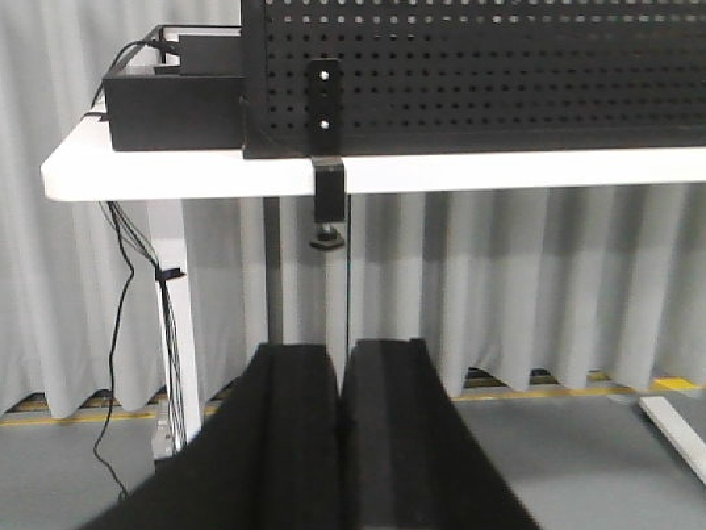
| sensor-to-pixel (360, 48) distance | 0.6 metres |
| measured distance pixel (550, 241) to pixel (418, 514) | 1.5 metres |
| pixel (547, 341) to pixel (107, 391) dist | 1.1 metres |
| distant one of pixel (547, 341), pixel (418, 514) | pixel (547, 341) |
